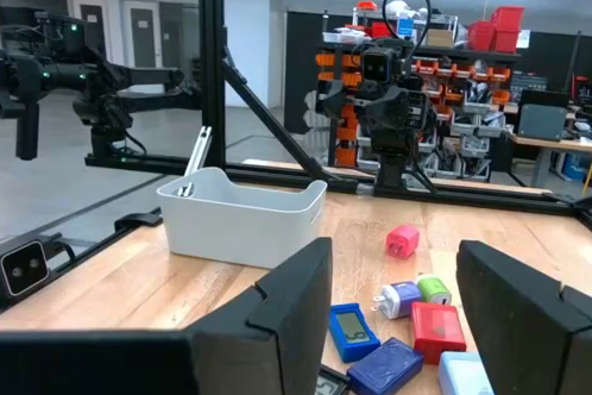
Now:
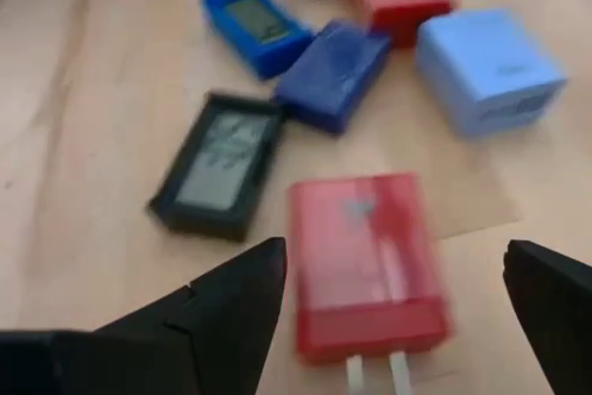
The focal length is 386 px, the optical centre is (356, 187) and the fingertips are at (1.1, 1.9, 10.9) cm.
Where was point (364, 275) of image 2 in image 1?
out of view
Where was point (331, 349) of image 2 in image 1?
out of view
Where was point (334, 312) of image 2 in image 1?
out of view
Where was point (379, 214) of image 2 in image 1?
out of view
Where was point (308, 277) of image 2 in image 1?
out of view
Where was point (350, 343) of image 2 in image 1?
out of view
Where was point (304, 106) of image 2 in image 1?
[362, 383]
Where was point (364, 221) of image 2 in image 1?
out of view
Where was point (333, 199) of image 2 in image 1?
out of view
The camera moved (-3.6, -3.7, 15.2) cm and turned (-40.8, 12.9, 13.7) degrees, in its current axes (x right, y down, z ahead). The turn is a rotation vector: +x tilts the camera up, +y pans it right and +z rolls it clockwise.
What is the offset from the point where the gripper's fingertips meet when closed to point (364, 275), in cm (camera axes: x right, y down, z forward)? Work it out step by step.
Match in image 1: out of view, so can't triangulate
Depth: about 11.9 cm
Right of the camera = (x - centre x) * depth / focal length = (364 - 356) * 11.9 / 386 = 0.2 cm
Down from the camera = (y - centre y) * depth / focal length = (275 - 187) * 11.9 / 386 = 2.7 cm
From the fingertips = (right, down, depth) - fingertips = (0.2, 2.7, 11.9) - (1.1, 1.9, 10.9) = (-0.9, 0.8, 1.0) cm
Between the fingers? maybe
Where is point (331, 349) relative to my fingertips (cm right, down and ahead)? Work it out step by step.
Match in image 1: out of view, so can't triangulate
Depth: about 11.0 cm
Right of the camera = (x - centre x) * depth / focal length = (331 - 356) * 11.0 / 386 = -0.7 cm
Down from the camera = (y - centre y) * depth / focal length = (349 - 187) * 11.0 / 386 = 4.6 cm
From the fingertips = (right, down, depth) - fingertips = (-0.7, 4.6, 11.0) - (1.1, 1.9, 10.9) = (-1.8, 2.7, 0.1) cm
Between the fingers? no
